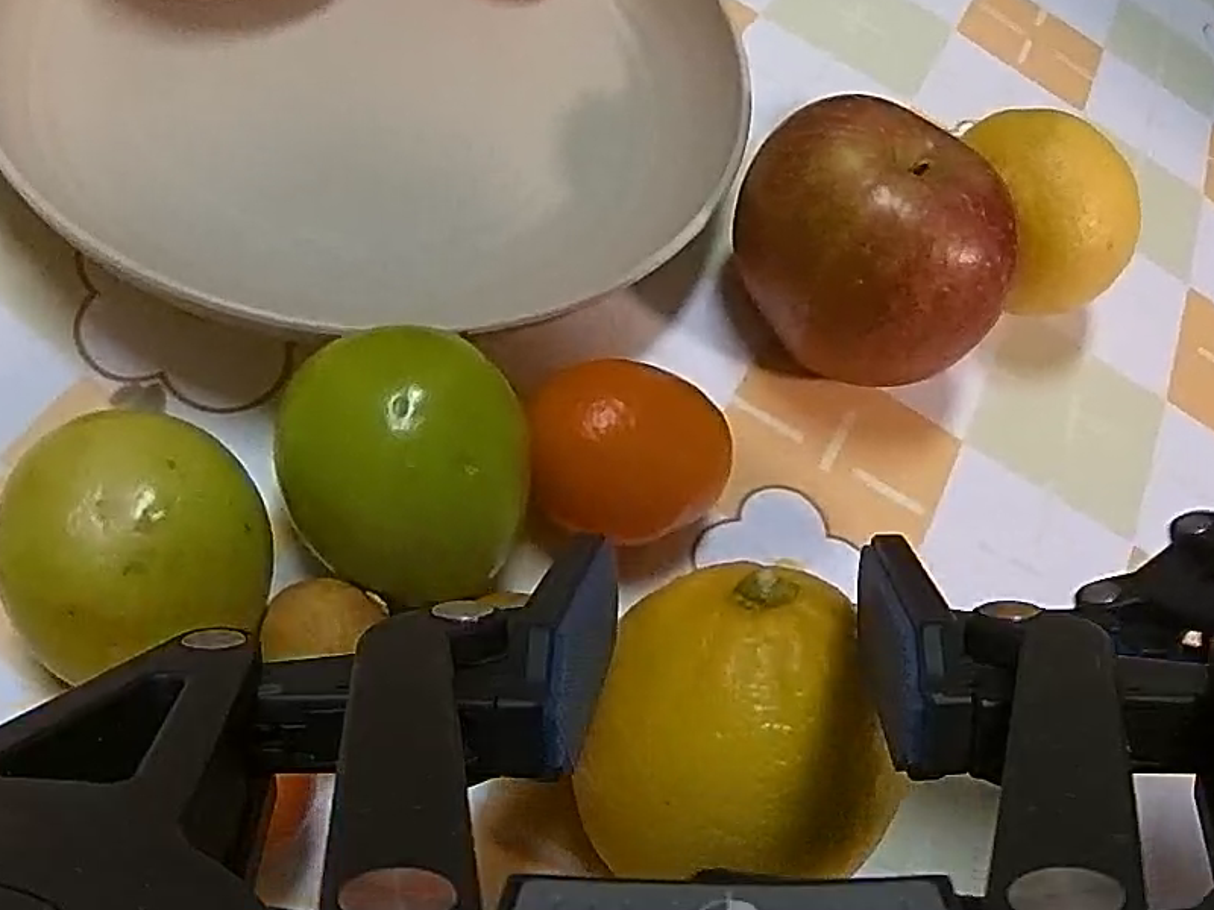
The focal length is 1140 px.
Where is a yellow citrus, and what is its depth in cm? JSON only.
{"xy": [1067, 211], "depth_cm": 27.9}
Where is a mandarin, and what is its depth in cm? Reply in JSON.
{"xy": [624, 446], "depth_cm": 20.9}
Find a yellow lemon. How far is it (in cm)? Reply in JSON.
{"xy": [738, 728], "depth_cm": 14.2}
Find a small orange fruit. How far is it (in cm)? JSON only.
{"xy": [320, 621], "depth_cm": 17.1}
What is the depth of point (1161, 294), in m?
0.35
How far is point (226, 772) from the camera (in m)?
0.08
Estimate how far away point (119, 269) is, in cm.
19.0
